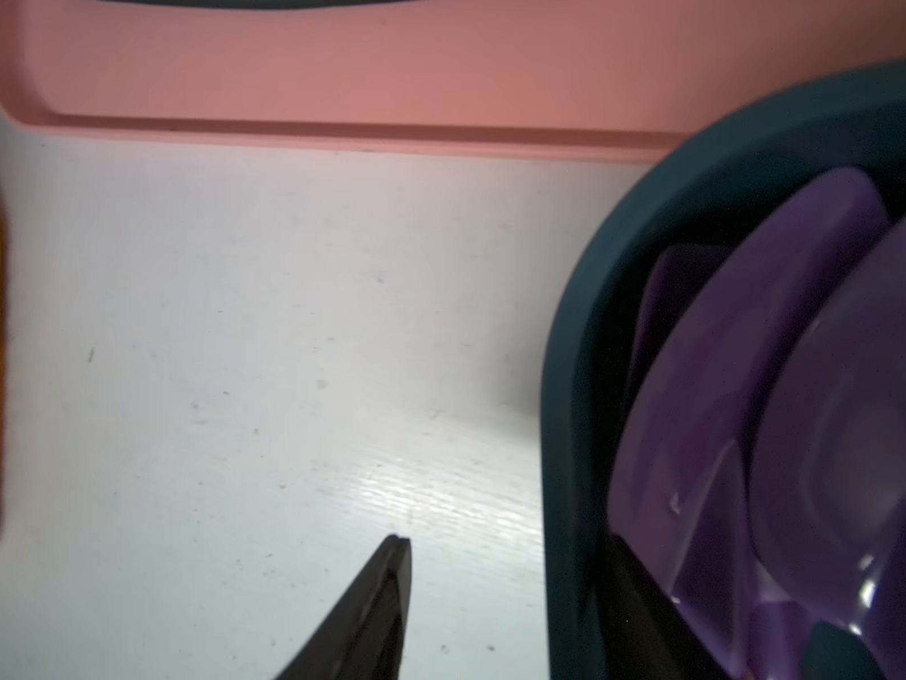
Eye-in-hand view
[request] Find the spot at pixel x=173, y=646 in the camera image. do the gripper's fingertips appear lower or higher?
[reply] higher
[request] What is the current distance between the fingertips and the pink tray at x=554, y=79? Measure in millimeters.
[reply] 134
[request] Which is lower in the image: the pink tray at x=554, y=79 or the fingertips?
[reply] the fingertips
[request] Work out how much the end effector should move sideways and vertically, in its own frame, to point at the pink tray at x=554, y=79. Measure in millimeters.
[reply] 17 to the right, 102 up
